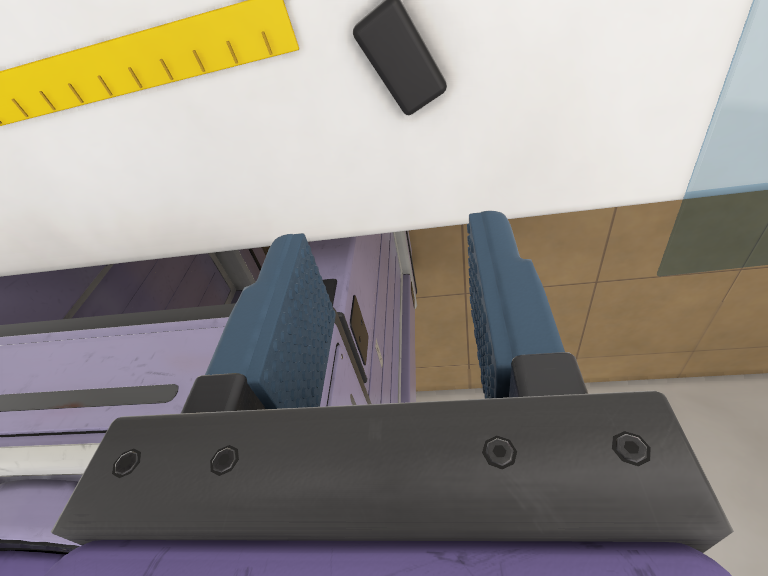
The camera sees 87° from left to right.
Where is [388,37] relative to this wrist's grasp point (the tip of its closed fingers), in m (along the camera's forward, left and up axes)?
(0.130, 0.000, 0.155)

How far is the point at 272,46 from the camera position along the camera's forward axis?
0.277 m

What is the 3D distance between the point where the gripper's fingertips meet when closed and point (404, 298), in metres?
0.958

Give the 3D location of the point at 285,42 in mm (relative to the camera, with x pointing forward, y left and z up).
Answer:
(275, 67, 166)

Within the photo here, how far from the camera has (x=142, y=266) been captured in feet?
2.834

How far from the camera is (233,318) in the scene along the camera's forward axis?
0.324ft

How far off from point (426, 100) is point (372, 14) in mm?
63

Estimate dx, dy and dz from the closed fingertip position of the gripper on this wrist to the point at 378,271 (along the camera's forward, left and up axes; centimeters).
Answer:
(62.3, 1.3, 2.5)

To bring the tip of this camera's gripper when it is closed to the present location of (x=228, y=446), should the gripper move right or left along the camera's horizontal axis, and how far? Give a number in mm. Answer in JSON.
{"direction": "left", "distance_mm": 29}

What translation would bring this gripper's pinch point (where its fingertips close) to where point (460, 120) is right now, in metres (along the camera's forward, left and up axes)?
(0.179, -0.055, 0.122)

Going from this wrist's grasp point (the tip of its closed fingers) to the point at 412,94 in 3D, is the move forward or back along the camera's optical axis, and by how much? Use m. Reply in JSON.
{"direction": "forward", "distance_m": 0.154}

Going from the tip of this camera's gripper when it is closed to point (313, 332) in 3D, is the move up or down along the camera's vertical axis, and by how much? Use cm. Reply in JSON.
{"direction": "down", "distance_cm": 1.9}

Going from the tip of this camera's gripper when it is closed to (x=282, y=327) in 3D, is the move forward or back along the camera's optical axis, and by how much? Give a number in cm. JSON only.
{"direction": "back", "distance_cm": 3.2}

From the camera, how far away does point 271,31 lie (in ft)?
0.890

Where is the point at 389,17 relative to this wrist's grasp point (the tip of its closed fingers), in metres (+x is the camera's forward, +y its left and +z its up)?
(0.122, 0.000, 0.163)

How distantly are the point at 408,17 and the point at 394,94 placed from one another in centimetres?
4.6

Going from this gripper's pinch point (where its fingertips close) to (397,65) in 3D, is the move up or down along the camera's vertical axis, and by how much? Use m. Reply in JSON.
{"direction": "up", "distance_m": 0.143}

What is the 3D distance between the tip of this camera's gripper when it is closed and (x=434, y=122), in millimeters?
221

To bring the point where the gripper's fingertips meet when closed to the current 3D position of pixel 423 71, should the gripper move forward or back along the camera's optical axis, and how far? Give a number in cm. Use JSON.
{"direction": "forward", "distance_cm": 14.3}

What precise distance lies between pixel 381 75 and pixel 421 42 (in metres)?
0.033
